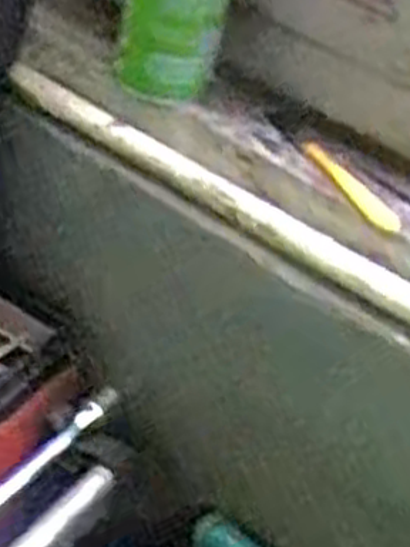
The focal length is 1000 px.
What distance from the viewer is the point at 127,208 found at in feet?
2.37

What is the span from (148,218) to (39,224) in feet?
0.28

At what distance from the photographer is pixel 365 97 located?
25.83 inches

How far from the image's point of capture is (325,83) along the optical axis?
0.66 meters

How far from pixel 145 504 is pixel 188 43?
0.34 metres

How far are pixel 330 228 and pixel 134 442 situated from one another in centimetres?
25.7

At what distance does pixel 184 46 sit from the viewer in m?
0.64

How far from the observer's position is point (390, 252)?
61.3cm

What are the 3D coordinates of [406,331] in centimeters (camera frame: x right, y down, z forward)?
(12.0, 3.5, 61.8)

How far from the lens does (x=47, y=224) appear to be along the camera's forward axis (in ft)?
2.44

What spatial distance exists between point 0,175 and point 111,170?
8.8cm

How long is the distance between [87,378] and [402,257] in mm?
285

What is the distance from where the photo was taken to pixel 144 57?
25.71 inches

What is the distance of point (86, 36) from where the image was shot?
774 millimetres

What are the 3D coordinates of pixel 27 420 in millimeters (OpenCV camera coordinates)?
(-134, 112, 752)

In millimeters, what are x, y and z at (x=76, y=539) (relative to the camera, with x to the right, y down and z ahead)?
(-94, 194, 726)

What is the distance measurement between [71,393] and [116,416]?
39mm

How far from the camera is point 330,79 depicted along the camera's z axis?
657 mm
